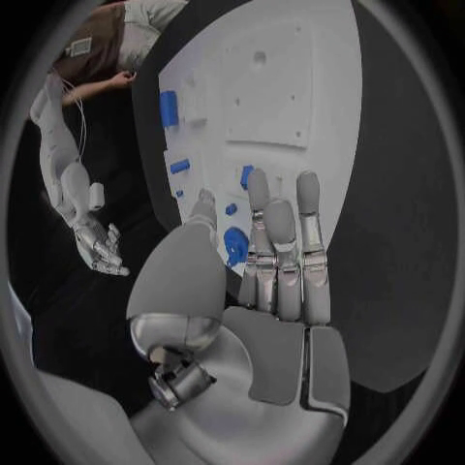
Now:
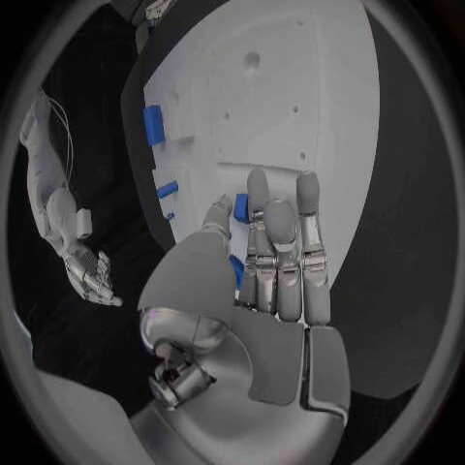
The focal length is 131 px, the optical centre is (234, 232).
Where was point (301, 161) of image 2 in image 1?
[297, 138]
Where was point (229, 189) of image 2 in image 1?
[236, 163]
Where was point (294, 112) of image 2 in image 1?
[291, 100]
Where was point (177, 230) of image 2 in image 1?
[184, 208]
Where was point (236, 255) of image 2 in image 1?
[240, 227]
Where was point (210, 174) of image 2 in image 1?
[220, 152]
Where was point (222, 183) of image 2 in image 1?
[230, 159]
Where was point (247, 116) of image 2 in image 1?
[254, 102]
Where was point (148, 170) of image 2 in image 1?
[159, 152]
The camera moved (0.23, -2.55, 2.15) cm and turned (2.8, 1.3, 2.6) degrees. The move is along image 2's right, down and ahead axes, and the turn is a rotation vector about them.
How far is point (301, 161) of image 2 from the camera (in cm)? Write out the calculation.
In image 1: (297, 138)
Lens distortion: too large to triangulate
Estimated depth: about 9.1 cm
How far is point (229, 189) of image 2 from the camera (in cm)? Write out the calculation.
In image 1: (236, 163)
Lens distortion: too large to triangulate
Estimated depth: about 15.8 cm
